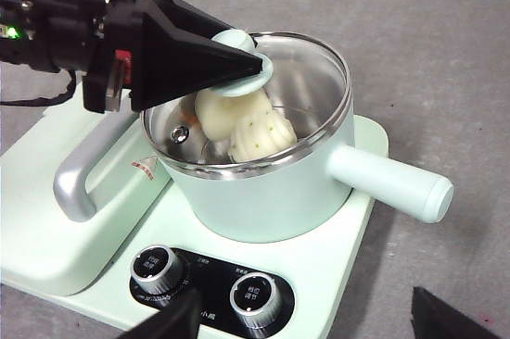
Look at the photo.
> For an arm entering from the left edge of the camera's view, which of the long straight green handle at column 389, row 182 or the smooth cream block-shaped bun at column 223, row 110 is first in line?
The smooth cream block-shaped bun.
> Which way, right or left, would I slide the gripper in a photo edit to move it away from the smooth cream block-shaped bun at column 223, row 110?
Right.
